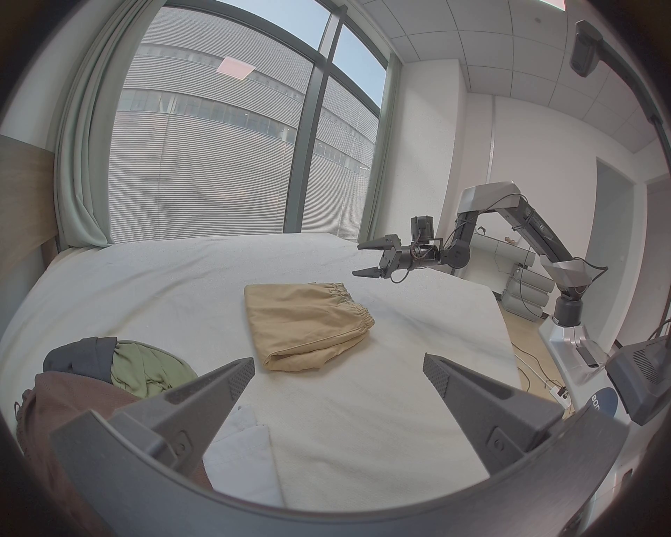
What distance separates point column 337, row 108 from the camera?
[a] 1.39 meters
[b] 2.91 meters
[a] 1.39 meters
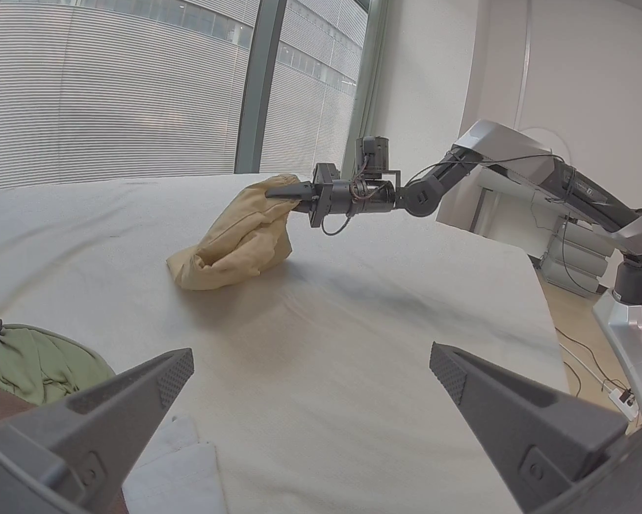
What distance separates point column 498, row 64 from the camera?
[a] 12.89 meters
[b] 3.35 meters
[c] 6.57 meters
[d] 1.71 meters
[d] 1.71 meters
